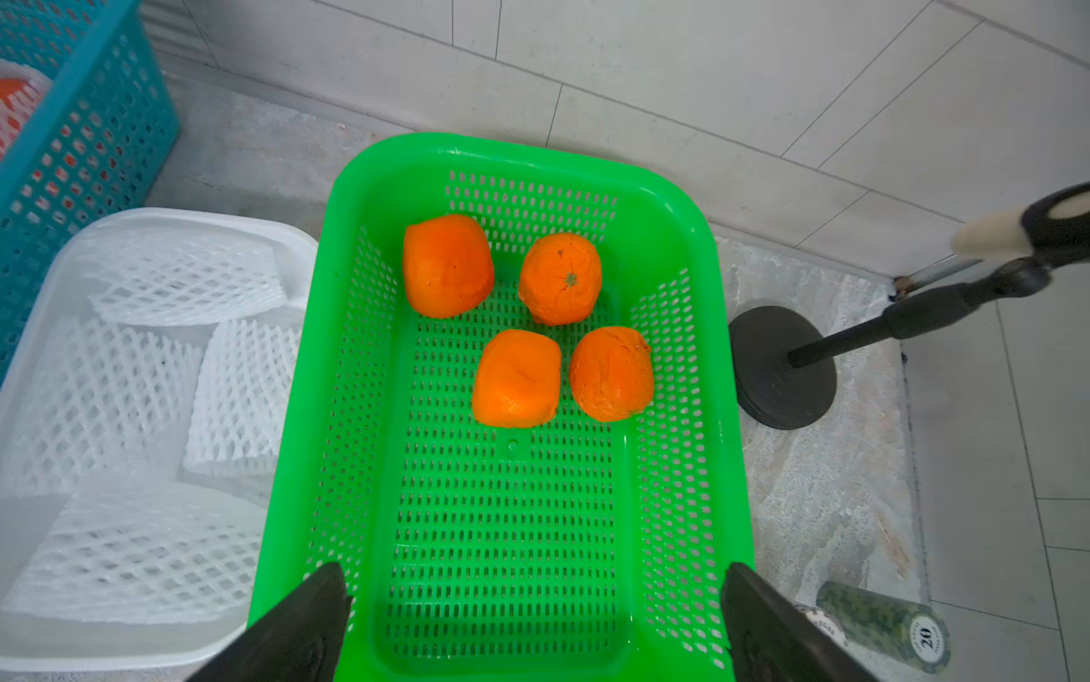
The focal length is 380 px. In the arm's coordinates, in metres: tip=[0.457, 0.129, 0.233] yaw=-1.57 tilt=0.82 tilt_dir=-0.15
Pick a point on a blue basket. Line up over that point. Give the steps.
Blue basket: pixel (85, 157)
Spot straight below the gripper: (485, 533)
Error right in the picture ~ -0.278 m
Error up in the picture ~ 0.217 m
Picture right, in the arm's axes = (cos(yaw), sin(yaw)) = (cos(-1.57), sin(-1.57)) = (0.001, -1.000)
Picture up, in the arm's axes = (-sin(yaw), cos(yaw)) = (1.000, 0.001)
Move = error right * picture right + error up * picture up = -0.278 * (0.001, -1.000) + 0.217 * (1.000, 0.001) = (0.217, 0.278) m
Goal = tip + move = (0.457, 0.129) + (0.217, 0.278) = (0.674, 0.407) m
Length of the move = sqrt(0.217**2 + 0.278**2) = 0.353 m
Lined up before moving (within 0.02 m)? 0.353 >= 0.02, so no
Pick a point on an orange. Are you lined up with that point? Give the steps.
Orange: pixel (516, 385)
Spot straight below the gripper: (485, 533)
Error right in the picture ~ 0.014 m
Error up in the picture ~ 0.091 m
Picture right, in the arm's axes = (cos(yaw), sin(yaw)) = (cos(-1.57), sin(-1.57)) = (0.001, -1.000)
Picture up, in the arm's axes = (-sin(yaw), cos(yaw)) = (1.000, 0.001)
Move = error right * picture right + error up * picture up = 0.014 * (0.001, -1.000) + 0.091 * (1.000, 0.001) = (0.091, -0.014) m
Goal = tip + move = (0.457, 0.129) + (0.091, -0.014) = (0.548, 0.115) m
Length of the move = sqrt(0.091**2 + (-0.014)**2) = 0.092 m
Lined up (within 0.02 m)? 0.092 >= 0.02, so no
